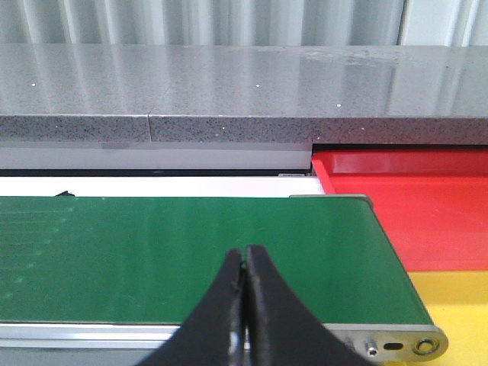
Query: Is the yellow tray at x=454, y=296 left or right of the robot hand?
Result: right
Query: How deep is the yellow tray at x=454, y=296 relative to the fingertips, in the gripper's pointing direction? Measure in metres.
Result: 0.176
